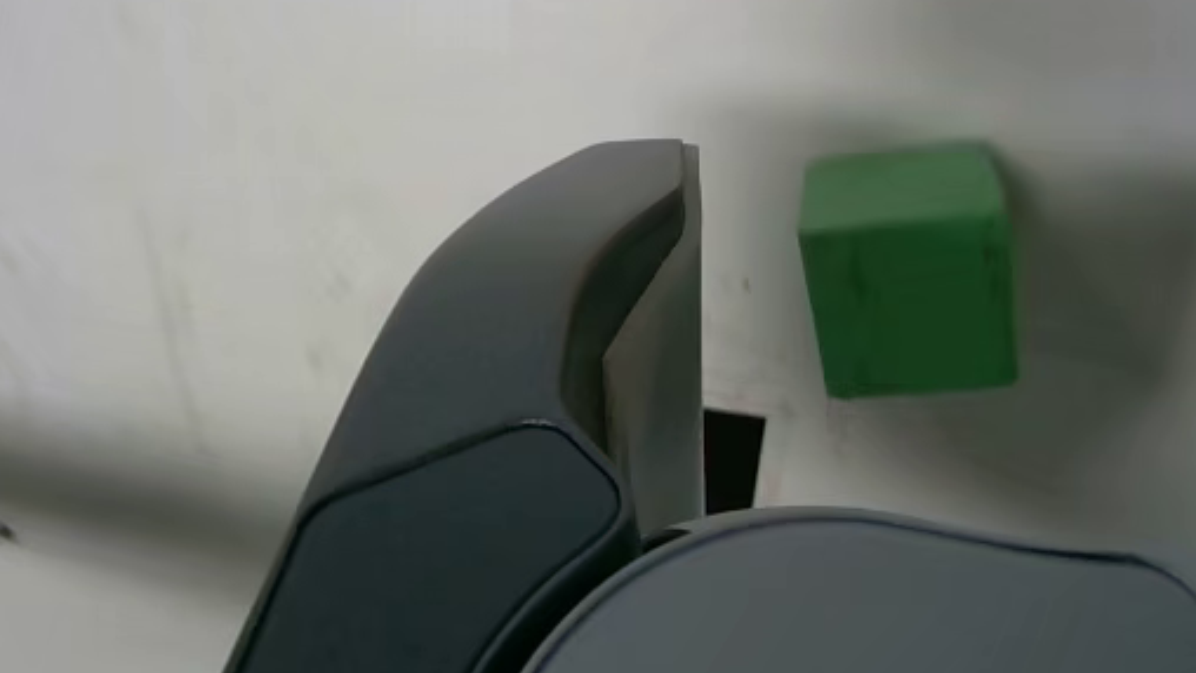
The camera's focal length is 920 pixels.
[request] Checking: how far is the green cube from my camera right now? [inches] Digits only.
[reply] 6.6
